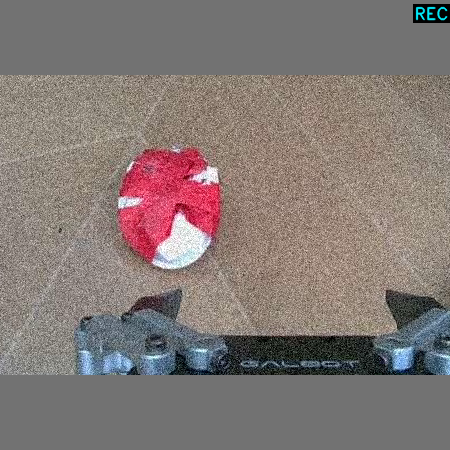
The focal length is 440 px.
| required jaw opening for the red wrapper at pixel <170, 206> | 0.063 m |
